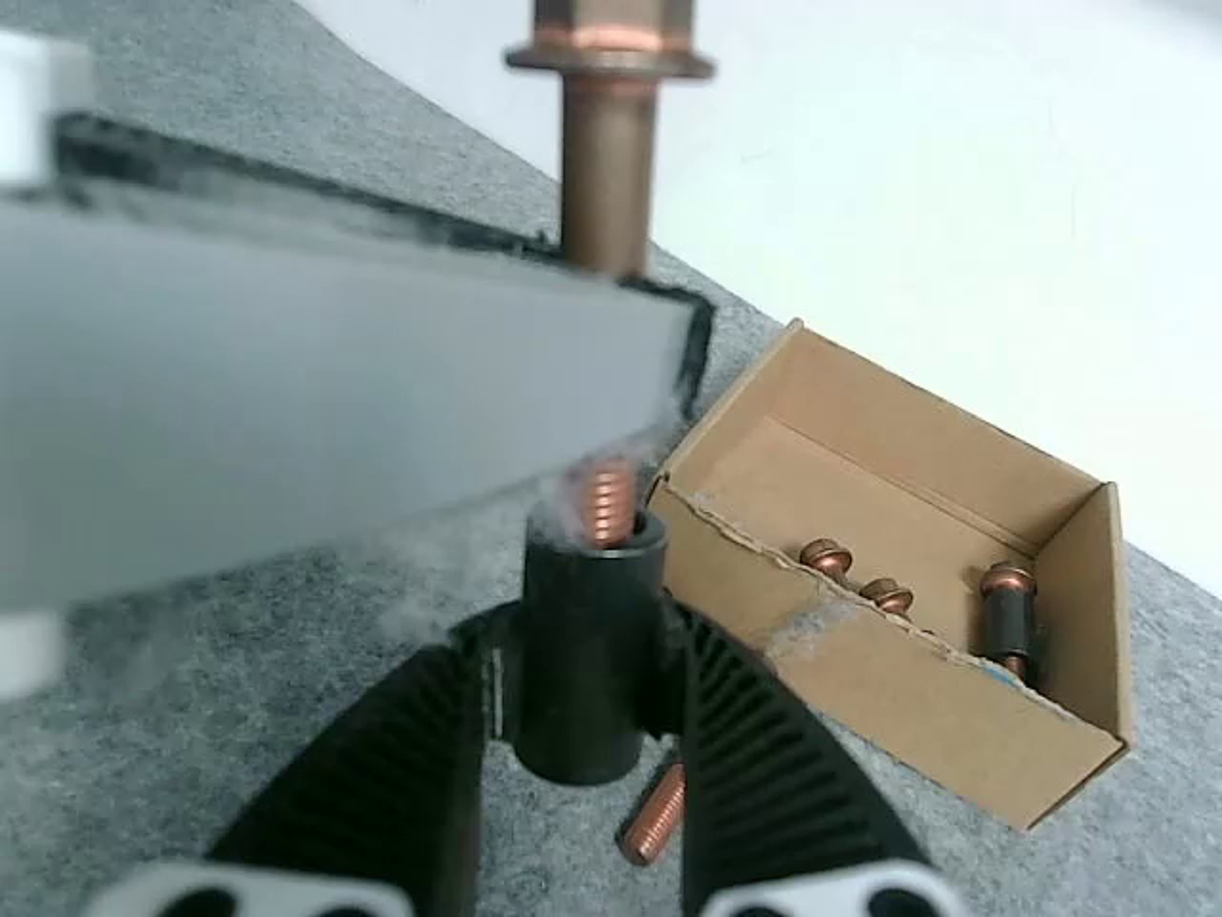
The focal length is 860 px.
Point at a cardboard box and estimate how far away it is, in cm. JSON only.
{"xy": [821, 444], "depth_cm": 39.7}
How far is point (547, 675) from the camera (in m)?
0.11
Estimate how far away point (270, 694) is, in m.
0.22
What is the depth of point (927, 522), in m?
0.38
